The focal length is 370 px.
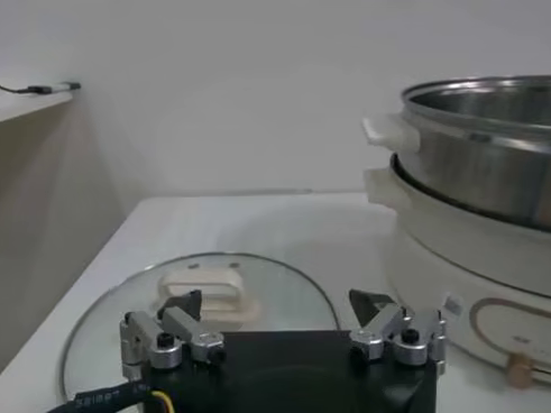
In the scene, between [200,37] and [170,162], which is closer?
[200,37]

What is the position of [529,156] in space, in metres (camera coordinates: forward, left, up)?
(0.252, -0.168, 0.033)

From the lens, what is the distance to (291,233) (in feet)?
1.870

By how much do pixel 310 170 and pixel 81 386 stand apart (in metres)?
0.498

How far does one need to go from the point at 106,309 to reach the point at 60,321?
0.051 meters

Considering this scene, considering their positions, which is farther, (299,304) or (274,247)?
(274,247)

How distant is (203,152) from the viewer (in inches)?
26.92

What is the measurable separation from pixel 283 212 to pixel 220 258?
17.6 centimetres

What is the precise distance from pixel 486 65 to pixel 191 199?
55.3cm

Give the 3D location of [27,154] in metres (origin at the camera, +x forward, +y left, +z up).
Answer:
(0.692, 0.485, 0.102)

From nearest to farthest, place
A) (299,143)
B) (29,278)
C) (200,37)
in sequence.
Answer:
1. (200,37)
2. (299,143)
3. (29,278)

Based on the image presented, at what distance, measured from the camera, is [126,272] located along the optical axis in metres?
0.488

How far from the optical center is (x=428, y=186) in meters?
0.326

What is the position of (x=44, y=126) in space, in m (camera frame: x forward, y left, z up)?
(0.670, 0.436, 0.151)

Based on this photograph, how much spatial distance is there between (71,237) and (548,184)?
2.652ft

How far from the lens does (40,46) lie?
614mm

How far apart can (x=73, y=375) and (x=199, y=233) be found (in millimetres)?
275

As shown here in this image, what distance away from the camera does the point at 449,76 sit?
620 mm

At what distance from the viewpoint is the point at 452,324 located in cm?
33.7

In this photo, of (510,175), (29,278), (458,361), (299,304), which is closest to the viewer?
(510,175)

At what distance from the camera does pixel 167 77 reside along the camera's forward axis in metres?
0.631

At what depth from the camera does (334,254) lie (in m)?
0.518

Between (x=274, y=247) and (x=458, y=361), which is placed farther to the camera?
(x=274, y=247)
